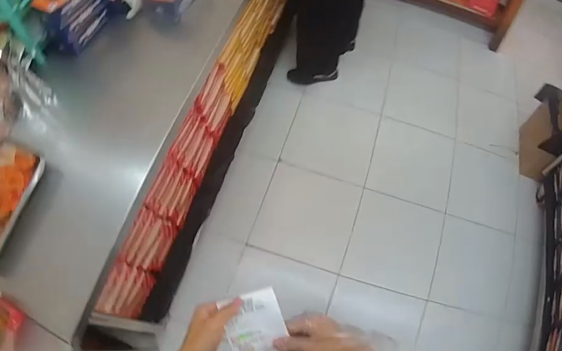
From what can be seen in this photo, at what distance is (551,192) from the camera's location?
1.47 meters

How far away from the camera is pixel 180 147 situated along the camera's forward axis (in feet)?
3.83

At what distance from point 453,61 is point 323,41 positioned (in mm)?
782

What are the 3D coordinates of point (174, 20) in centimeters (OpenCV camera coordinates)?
(-29.6, -44.0, 98.7)

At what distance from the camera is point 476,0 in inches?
75.44

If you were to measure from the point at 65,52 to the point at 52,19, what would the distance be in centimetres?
10.9

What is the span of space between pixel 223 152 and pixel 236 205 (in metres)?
0.23

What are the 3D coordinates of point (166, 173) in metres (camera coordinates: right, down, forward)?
(-0.346, -0.006, 1.117)

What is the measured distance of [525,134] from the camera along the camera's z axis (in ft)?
5.60

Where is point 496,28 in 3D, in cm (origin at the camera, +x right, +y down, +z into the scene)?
(132.8, -86.2, 191.3)

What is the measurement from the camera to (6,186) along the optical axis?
0.71 metres

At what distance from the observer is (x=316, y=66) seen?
5.930 ft

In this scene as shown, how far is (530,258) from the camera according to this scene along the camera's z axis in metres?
1.39

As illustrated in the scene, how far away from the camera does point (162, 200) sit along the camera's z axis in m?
1.15

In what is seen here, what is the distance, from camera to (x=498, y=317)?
134.4 centimetres
